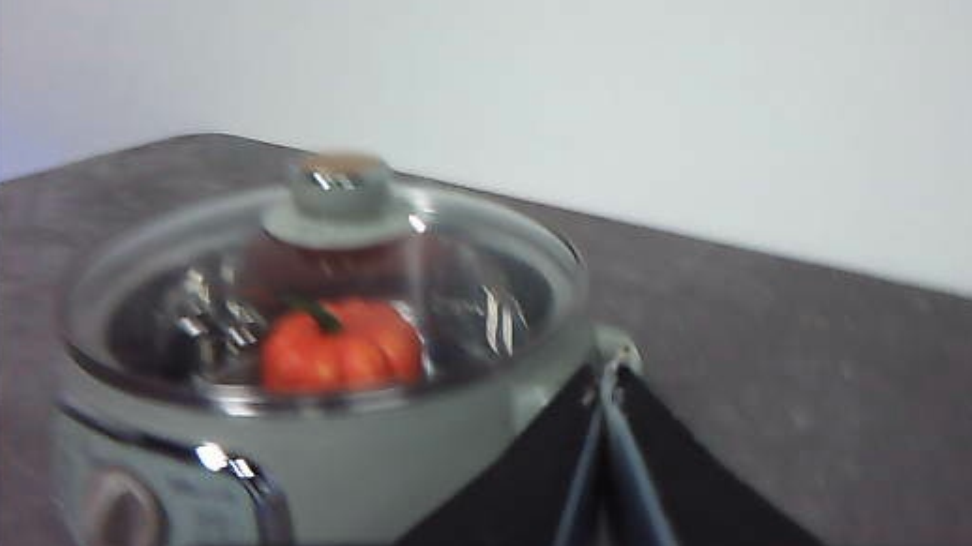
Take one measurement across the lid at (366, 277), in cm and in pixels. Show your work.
True size ≈ 24.2 cm
Edges: (64, 301), (581, 261)
Apparent size = √((581 - 64)² + (301 - 261)²) = 519 px
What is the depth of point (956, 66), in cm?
72.1
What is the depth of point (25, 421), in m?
0.52
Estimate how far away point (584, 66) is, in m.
0.86
